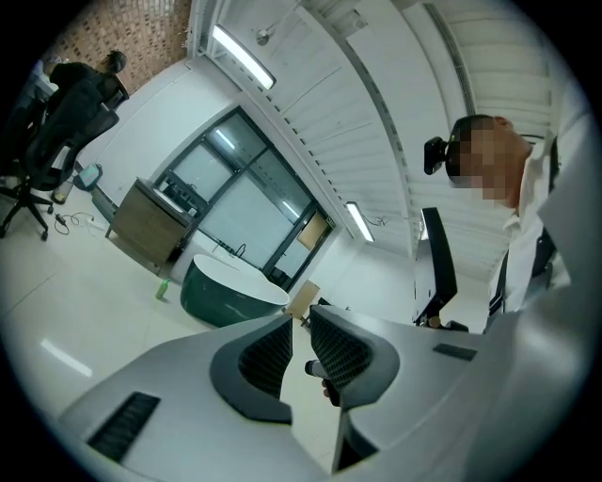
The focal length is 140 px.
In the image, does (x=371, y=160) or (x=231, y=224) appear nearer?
(x=371, y=160)

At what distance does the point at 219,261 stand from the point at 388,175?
260.5cm

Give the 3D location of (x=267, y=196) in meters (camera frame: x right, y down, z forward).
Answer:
(-0.664, -0.824, 2.637)

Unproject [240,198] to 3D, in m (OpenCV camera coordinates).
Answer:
(-1.094, -0.726, 2.361)

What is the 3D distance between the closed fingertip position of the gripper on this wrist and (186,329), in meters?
1.50

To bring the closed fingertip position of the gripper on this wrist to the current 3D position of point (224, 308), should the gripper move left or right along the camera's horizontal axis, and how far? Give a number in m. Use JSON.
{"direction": "left", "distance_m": 0.768}

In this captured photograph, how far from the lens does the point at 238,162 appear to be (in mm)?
2180

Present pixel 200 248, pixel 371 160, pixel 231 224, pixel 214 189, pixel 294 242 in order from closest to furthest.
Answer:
1. pixel 200 248
2. pixel 371 160
3. pixel 214 189
4. pixel 231 224
5. pixel 294 242

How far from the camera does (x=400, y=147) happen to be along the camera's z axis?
1.33 m

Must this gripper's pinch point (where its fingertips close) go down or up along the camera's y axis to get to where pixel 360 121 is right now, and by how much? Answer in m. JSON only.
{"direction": "up", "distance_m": 1.481}

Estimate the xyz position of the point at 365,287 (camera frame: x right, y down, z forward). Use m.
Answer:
(1.502, 1.154, 3.144)

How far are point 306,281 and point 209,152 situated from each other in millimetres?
3186

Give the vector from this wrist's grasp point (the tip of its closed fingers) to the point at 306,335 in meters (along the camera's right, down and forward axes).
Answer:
(0.070, 1.883, 2.438)

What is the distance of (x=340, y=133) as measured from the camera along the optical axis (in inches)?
66.99

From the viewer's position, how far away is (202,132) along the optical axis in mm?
1628

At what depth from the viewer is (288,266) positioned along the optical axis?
129.39 inches

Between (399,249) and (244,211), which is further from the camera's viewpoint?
(399,249)

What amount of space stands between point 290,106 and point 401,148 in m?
1.68

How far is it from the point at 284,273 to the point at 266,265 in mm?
542

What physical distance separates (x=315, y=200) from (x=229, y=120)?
234.6cm

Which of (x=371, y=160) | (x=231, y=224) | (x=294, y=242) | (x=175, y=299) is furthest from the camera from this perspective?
(x=294, y=242)

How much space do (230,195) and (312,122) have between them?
176.4 cm

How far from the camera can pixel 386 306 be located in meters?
2.64

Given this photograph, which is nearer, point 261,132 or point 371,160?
point 371,160

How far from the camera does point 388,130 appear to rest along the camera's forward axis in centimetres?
116.5

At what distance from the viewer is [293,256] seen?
330.5 cm

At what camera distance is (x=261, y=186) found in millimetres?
2534
